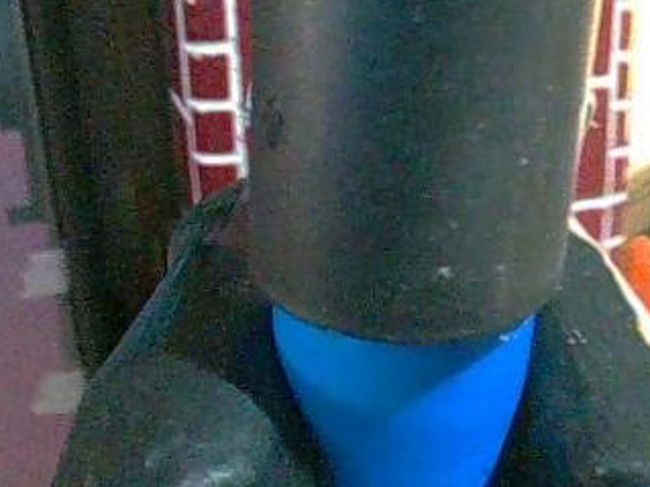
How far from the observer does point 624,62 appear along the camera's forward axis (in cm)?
33.1

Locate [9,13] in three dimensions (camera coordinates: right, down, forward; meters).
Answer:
(-0.235, -0.172, 0.598)

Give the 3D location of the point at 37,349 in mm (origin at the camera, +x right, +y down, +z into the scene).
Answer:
(-232, 85, 673)

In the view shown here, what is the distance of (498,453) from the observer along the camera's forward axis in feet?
0.215

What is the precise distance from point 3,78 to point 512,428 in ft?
2.016

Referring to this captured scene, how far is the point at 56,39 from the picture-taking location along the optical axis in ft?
2.037

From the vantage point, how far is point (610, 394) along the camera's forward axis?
0.063 m

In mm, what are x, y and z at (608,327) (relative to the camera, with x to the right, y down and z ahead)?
(23, 7, 67)

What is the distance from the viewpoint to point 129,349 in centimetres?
6.7

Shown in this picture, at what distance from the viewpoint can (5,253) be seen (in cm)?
64.2

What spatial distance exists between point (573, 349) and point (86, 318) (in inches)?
26.56

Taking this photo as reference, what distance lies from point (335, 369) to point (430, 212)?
14 millimetres

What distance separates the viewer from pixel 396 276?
5.6cm

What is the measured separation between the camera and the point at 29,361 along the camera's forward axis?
67.5 centimetres

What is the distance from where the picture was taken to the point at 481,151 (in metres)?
0.053

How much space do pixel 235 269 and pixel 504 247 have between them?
0.024 m

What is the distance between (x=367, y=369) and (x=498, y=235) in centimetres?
1.3
